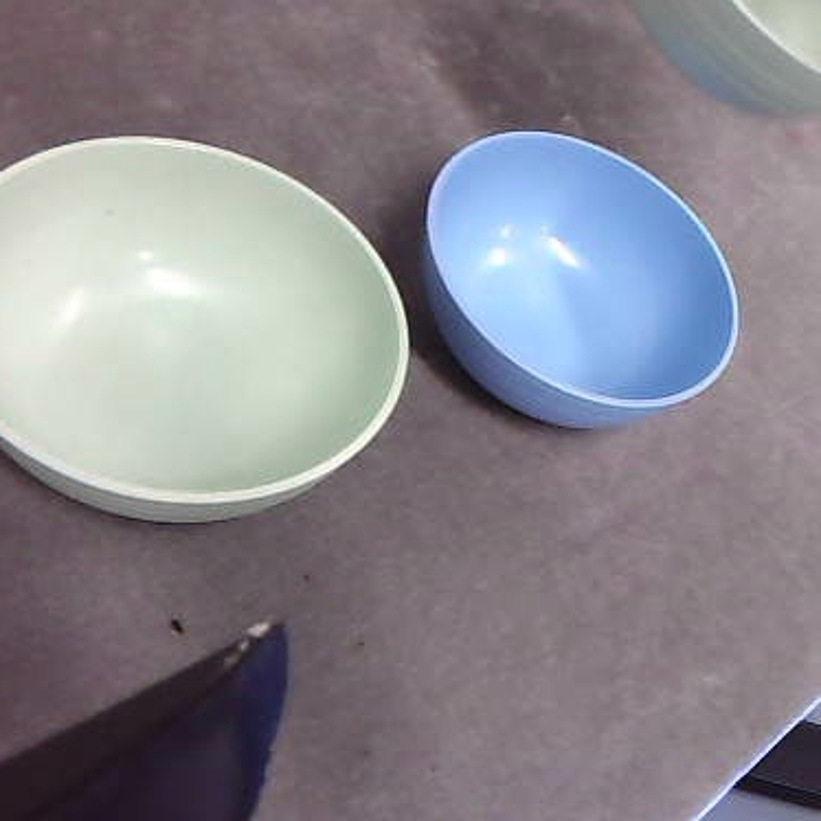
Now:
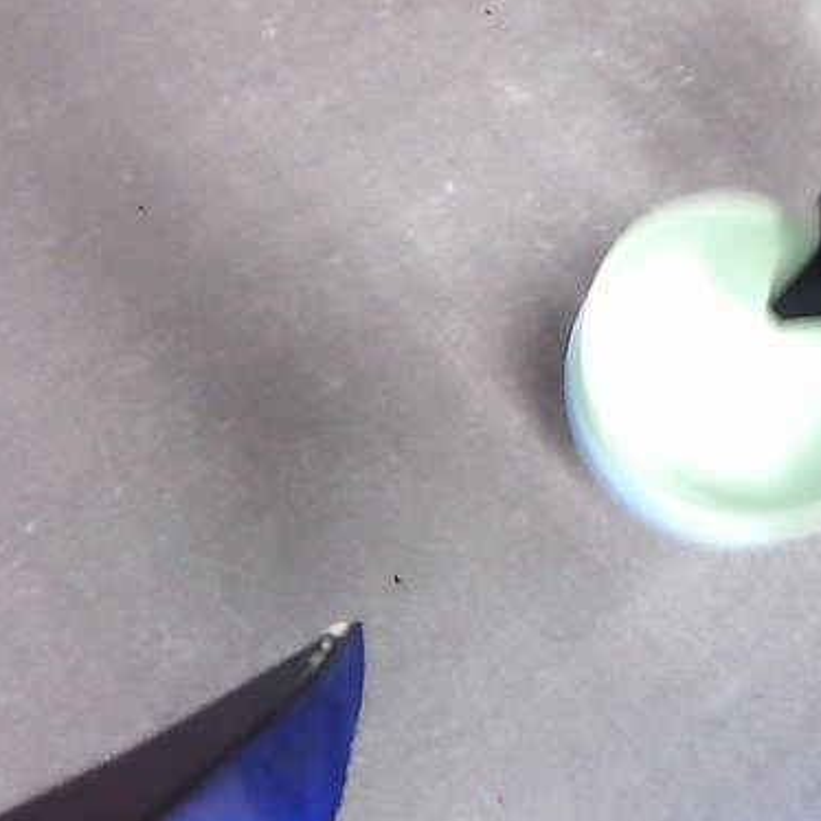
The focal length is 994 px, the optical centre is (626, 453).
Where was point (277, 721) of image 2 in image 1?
on the gripper
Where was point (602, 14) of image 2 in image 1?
out of view
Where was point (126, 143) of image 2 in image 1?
out of view
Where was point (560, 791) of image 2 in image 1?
[385, 582]
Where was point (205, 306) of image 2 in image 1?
out of view
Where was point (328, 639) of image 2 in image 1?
on the gripper
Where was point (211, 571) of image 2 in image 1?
out of view
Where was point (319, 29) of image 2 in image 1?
out of view
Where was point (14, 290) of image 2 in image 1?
out of view
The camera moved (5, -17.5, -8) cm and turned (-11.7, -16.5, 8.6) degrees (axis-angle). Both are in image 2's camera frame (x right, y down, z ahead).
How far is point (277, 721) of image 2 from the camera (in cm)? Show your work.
Same point in image 1: it moves with the camera, so can't triangulate
Depth by eye ≈ 8.7 cm
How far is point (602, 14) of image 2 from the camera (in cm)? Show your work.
Same point in image 1: out of view, so can't triangulate
Depth by eye ≈ 60.6 cm
